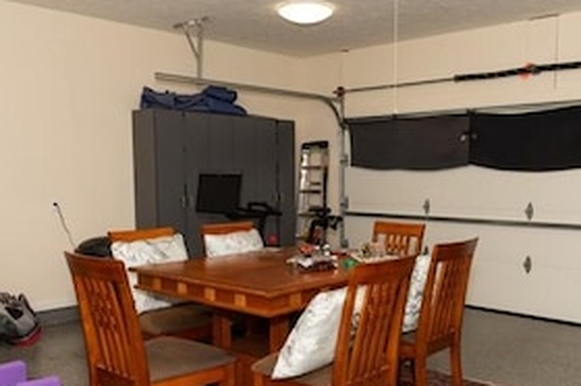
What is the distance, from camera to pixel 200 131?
5982 mm

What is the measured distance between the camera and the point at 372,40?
6.45 metres

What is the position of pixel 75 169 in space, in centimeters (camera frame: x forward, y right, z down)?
(560, -190, -20)

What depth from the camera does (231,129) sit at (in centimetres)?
618

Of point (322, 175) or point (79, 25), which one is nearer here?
point (79, 25)

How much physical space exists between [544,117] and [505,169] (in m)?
0.61

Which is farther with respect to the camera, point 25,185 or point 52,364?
point 25,185

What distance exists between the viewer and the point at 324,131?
24.0ft

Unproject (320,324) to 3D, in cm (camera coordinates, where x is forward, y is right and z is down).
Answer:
(222, 12, 50)

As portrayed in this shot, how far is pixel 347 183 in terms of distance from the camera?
708 cm

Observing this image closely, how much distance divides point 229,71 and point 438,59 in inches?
89.6

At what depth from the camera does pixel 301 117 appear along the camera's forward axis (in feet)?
24.5

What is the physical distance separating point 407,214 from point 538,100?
1841mm

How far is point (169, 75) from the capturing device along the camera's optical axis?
6.14 metres

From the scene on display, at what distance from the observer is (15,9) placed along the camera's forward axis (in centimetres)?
524

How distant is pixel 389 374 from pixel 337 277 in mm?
545

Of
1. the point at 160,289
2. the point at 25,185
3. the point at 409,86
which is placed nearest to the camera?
the point at 160,289

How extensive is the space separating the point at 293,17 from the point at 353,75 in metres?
2.40

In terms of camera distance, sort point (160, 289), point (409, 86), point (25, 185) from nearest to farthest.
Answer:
point (160, 289)
point (25, 185)
point (409, 86)

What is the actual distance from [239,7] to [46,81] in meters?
1.80

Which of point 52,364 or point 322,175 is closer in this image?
point 52,364

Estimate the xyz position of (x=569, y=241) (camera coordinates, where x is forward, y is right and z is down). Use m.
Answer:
(5.09, 2.52, 0.44)

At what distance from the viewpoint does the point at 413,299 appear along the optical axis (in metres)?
2.93
